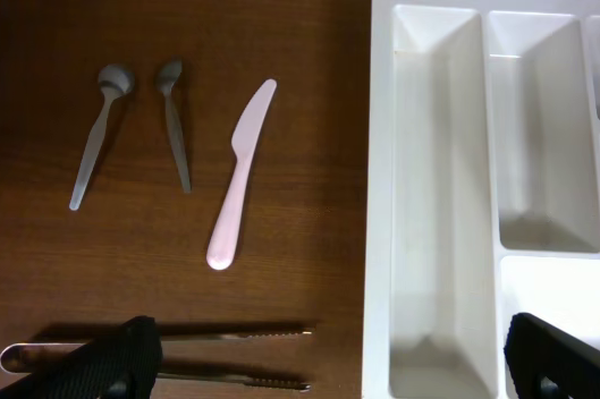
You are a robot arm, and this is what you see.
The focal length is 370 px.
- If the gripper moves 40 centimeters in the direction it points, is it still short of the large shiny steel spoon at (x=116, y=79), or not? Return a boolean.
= false
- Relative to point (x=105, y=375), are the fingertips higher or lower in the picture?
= higher
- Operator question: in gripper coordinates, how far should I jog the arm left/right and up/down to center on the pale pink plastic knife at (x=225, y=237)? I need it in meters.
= 0.089 left and 0.083 down
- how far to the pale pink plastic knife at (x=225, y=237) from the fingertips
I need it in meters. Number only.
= 0.223
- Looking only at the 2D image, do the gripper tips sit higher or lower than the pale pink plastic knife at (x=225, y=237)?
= lower
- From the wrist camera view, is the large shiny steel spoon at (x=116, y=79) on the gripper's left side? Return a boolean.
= true
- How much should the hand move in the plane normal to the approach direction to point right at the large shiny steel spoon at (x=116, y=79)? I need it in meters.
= 0.194 left and 0.030 up
